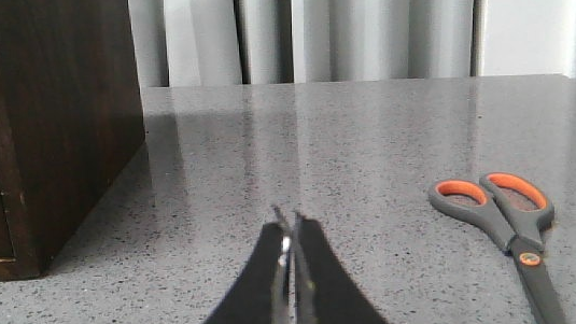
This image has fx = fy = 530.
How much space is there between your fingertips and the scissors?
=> 243 mm
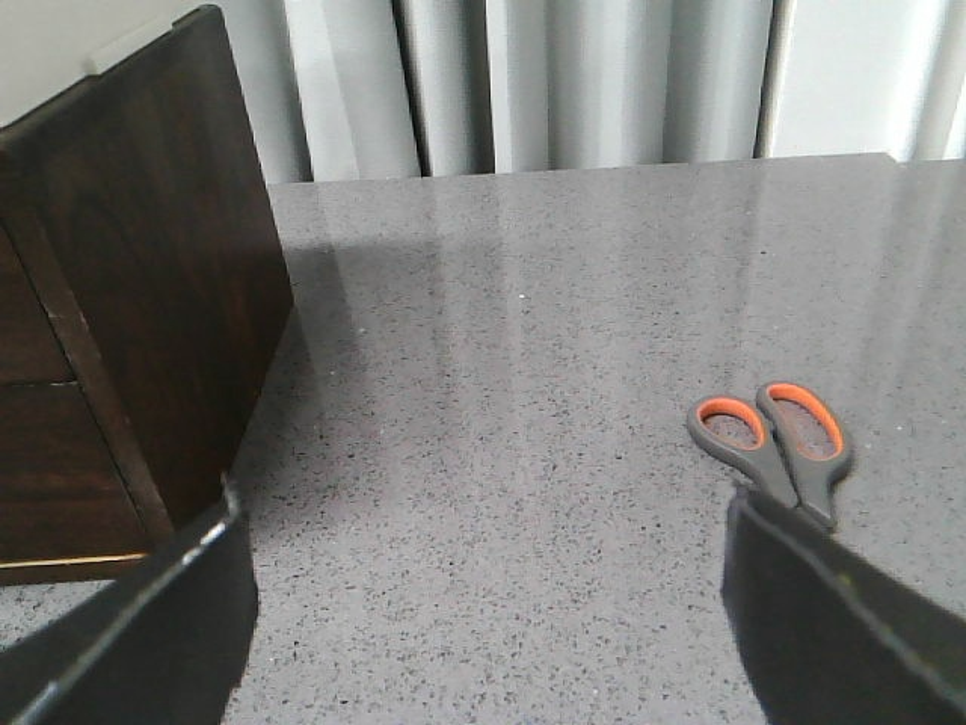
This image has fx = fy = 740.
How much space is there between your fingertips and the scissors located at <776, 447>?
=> 301 mm
